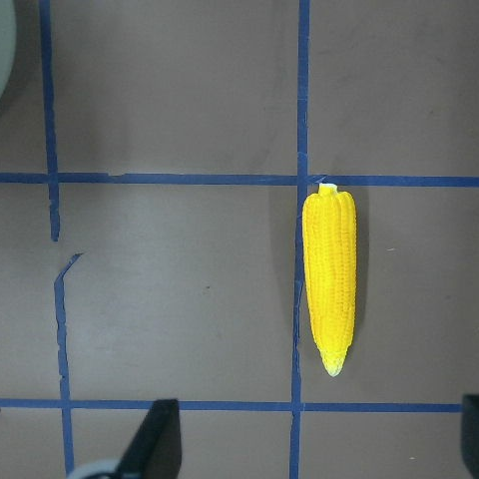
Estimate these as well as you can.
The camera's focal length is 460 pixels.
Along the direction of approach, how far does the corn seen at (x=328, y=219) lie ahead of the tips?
259 mm
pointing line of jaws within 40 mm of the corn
no
